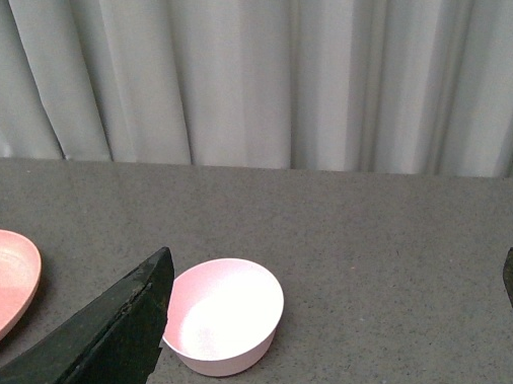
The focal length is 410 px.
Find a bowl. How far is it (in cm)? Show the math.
Pixel: (226, 304)
Endpoints: (212, 376), (235, 259)
Size in pixels = √((235 − 212)² + (376 − 259)²) = 119 px
Actual size ≈ 11.9 cm
Distance = focal length × actual size / size in pixels = 410 × 11.9 / 119 = 41.0 cm
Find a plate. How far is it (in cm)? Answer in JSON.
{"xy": [5, 255], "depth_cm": 49.0}
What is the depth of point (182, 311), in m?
0.426
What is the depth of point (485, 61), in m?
0.616
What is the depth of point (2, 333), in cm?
37.9
